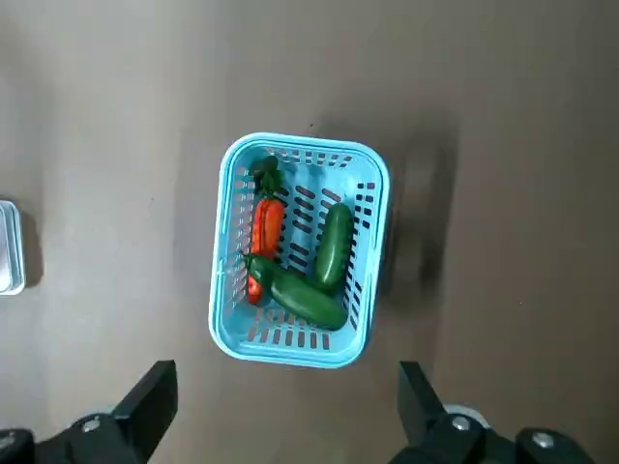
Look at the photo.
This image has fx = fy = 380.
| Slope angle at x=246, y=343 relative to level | 84° |
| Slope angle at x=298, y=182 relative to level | 3° |
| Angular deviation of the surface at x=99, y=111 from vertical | 90° |
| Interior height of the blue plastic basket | 6 in |
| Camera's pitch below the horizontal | 83° |
